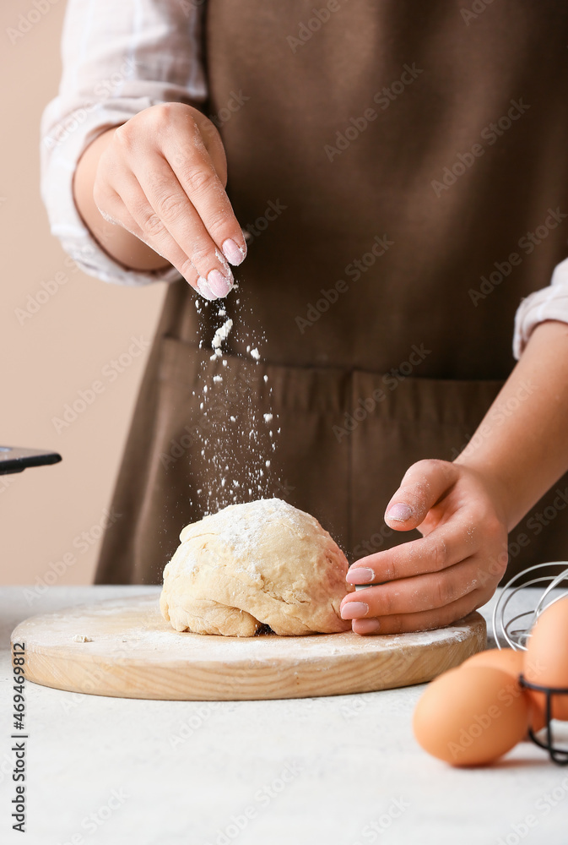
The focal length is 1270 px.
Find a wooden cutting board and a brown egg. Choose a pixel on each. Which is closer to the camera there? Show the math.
Wooden cutting board: pixel (224, 662), depth ≈ 70.6 cm
Brown egg: pixel (471, 716), depth ≈ 59.3 cm
Comparison: 59.3 < 70.6
Closer to the camera: brown egg
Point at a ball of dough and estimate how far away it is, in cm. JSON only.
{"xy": [256, 573], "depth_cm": 78.0}
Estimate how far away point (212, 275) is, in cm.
80.7
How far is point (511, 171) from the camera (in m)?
1.102
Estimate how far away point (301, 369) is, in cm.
111.0
